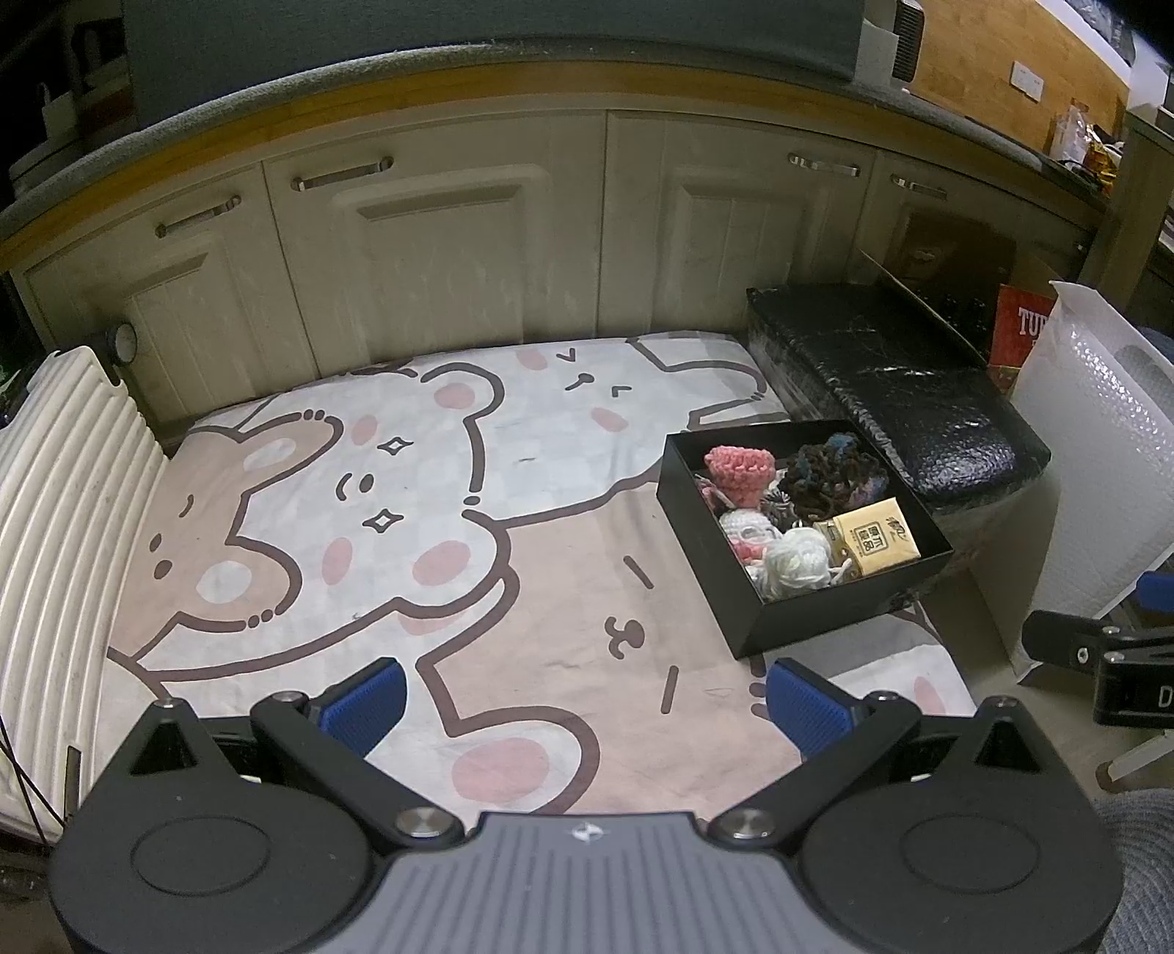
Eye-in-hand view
The width of the yarn ball at <743, 472> is 1.9 inches.
Along the camera's viewing axis, the bed sheet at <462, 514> is 18.5 inches out.
The real-world distance between the bed sheet at <462, 514> and the black box at <752, 624> is approximately 10.2 inches.
